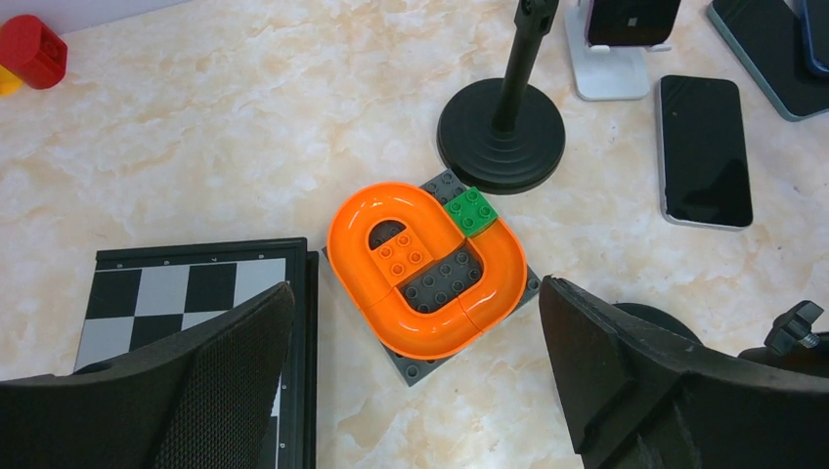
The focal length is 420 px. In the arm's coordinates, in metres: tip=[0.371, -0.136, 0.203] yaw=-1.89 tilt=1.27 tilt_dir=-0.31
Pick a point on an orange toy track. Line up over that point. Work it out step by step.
Orange toy track: at (425, 269)
Where the gripper would land: (428, 350)
Offset right in the picture: about -0.001 m
Offset up in the picture: about 0.061 m
Picture right, in the arm's axes = (cos(yaw), sin(yaw)) = (cos(-1.89), sin(-1.89)) = (-0.314, -0.949)
Picture up, in the arm's axes = (-sin(yaw), cos(yaw)) = (0.949, -0.314)
Move = offset right * picture right + offset up * picture up = -0.001 * (-0.314, -0.949) + 0.061 * (0.949, -0.314) = (0.058, -0.018) m
Goal = tip + move = (0.371, -0.136) + (0.058, -0.018) = (0.429, -0.154) m
Distance to move = sqrt(0.058^2 + (-0.018)^2) = 0.061 m
Lined up before the move (within 0.02 m)? 0.061 >= 0.02, so no
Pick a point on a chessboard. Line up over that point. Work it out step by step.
Chessboard: at (186, 293)
Where the gripper would land: (428, 350)
Offset right in the picture: about -0.173 m
Offset up in the picture: about 0.038 m
Picture right, in the arm's axes = (cos(yaw), sin(yaw)) = (cos(-1.89), sin(-1.89)) = (-0.314, -0.949)
Picture up, in the arm's axes = (-sin(yaw), cos(yaw)) = (0.949, -0.314)
Move = offset right * picture right + offset up * picture up = -0.173 * (-0.314, -0.949) + 0.038 * (0.949, -0.314) = (0.090, 0.152) m
Goal = tip + move = (0.371, -0.136) + (0.090, 0.152) = (0.461, 0.016) m
Distance to move = sqrt(0.090^2 + 0.152^2) = 0.177 m
Lined up before the move (within 0.02 m)? 0.177 >= 0.02, so no
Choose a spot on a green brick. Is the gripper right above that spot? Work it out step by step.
Green brick: at (471, 210)
Where the gripper would land: (428, 350)
Offset right in the picture: about 0.034 m
Offset up in the picture: about 0.104 m
Picture right, in the arm's axes = (cos(yaw), sin(yaw)) = (cos(-1.89), sin(-1.89)) = (-0.314, -0.949)
Picture up, in the arm's axes = (-sin(yaw), cos(yaw)) = (0.949, -0.314)
Move = offset right * picture right + offset up * picture up = 0.034 * (-0.314, -0.949) + 0.104 * (0.949, -0.314) = (0.088, -0.065) m
Goal = tip + move = (0.371, -0.136) + (0.088, -0.065) = (0.459, -0.201) m
Distance to move = sqrt(0.088^2 + (-0.065)^2) = 0.109 m
Lined up (within 0.02 m)? 0.109 >= 0.02, so no
